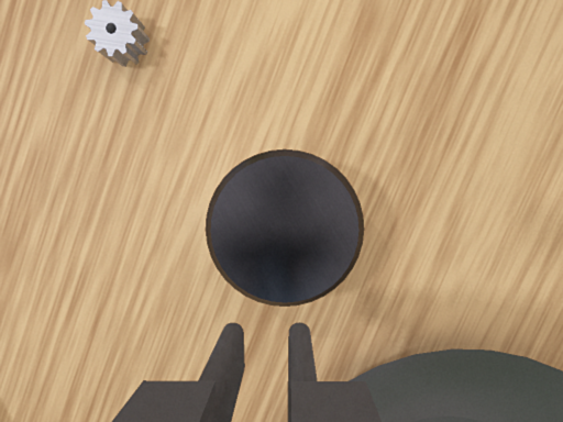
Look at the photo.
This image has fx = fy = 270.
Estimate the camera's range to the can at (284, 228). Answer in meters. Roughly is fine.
Close to 0.14 m.
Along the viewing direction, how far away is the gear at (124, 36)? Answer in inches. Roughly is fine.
I'd say 6 in.
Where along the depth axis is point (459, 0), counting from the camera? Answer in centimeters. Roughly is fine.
Approximately 17 cm.
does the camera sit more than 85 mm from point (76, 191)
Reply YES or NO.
YES
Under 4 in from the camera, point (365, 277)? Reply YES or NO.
NO
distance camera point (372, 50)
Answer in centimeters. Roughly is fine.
Roughly 17 cm from the viewpoint.
